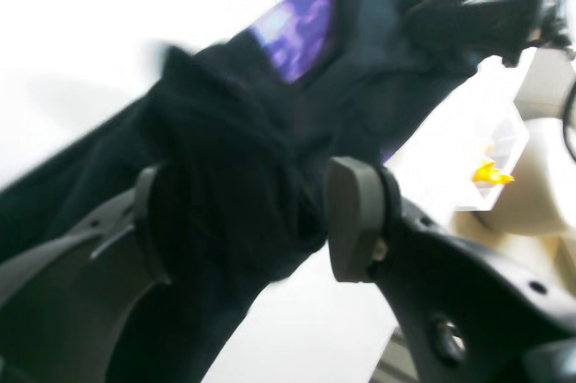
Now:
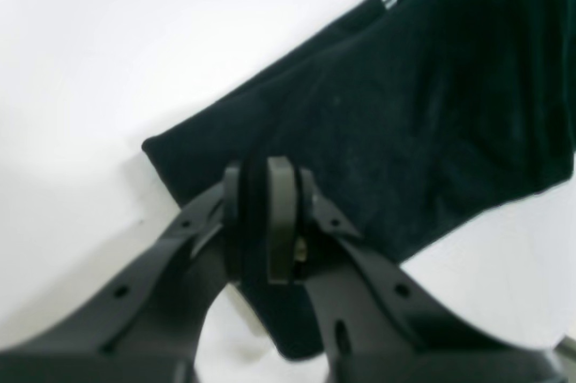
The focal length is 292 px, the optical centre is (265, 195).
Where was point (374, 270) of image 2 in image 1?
on the gripper
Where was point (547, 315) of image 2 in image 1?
[384, 330]
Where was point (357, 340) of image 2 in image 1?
on the gripper
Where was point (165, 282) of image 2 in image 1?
on the gripper
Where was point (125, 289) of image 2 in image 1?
on the gripper
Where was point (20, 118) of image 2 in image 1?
out of view
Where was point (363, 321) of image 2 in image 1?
on the gripper
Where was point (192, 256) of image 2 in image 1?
on the gripper
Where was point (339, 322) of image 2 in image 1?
on the gripper
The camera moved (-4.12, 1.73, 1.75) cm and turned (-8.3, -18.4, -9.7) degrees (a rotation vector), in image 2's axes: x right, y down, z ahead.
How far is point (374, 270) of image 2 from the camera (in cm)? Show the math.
In image 1: it moves with the camera, so can't triangulate
Estimated depth ≈ 6.8 cm
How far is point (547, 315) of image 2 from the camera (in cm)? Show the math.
In image 1: (384, 330)
Lens distortion: too large to triangulate
Estimated depth ≈ 19.8 cm
